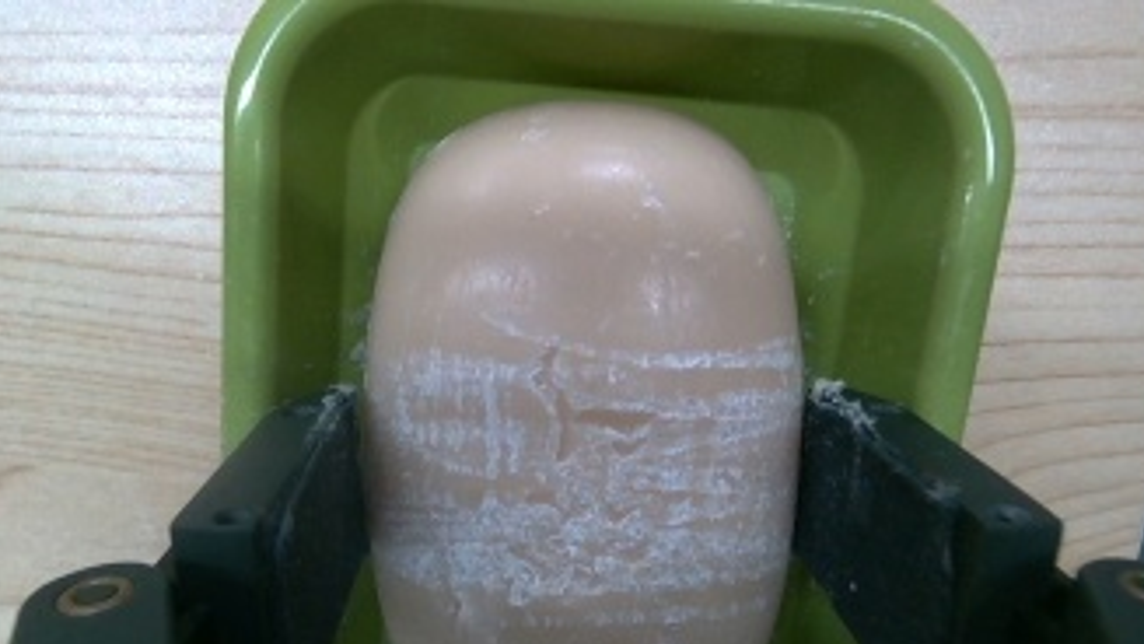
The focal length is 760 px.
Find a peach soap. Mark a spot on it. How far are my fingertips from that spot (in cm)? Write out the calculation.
Where the fingertips would meet: pixel (597, 463), depth ≈ 11.2 cm
Peach soap: pixel (578, 435), depth ≈ 7.9 cm
Ahead = object depth − fingertip depth = 7.9 − 11.2 = -3.3 cm
Right of the fingertips ≈ -0.5 cm
Down from the fingertips ≈ -0.5 cm
Distance = √(ahead² + right² + down²) = √((-3.3)² + (-0.5)² + (-0.5)²) = 3.4 cm
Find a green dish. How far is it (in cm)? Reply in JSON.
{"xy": [288, 173], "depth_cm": 9.2}
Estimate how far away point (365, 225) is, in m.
0.104
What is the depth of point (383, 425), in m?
0.084
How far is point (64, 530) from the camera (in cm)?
13.6
